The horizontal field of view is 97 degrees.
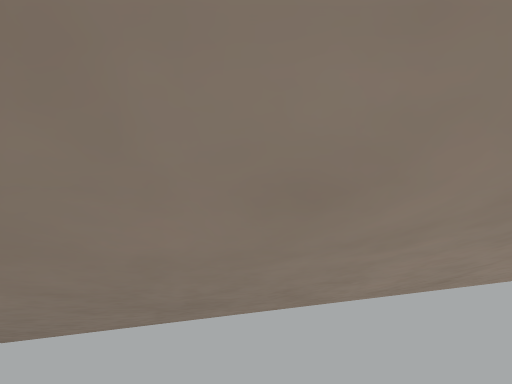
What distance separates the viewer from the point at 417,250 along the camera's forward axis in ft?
1.472

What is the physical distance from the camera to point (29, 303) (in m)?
0.506

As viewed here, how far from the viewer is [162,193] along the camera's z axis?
8.12 inches

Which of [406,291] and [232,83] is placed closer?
[232,83]

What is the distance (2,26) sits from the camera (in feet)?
0.313

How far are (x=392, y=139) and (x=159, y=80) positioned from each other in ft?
0.549

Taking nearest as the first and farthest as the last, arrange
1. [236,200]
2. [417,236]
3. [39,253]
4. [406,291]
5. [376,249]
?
[236,200] < [39,253] < [417,236] < [376,249] < [406,291]

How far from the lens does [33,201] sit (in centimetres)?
19.8

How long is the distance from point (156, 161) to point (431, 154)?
228 mm

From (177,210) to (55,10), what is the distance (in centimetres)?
16.9

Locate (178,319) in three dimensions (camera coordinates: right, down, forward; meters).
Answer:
(-0.351, 0.578, 1.031)

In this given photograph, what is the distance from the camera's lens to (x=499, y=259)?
23.60 inches

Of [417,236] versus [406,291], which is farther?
[406,291]

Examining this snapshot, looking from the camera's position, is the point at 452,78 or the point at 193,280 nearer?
the point at 452,78

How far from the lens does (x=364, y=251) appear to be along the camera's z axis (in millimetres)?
420

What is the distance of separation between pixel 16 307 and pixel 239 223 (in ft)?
2.080

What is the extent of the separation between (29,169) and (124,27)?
0.451ft

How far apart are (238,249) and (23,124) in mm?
271

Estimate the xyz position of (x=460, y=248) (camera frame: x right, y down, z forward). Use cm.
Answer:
(42.0, 11.6, 46.8)

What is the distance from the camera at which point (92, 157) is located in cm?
16.2

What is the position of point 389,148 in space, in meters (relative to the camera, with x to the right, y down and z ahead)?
(0.108, -0.035, 0.184)

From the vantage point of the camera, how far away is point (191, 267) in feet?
1.311

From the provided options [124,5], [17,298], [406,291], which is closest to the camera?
[124,5]
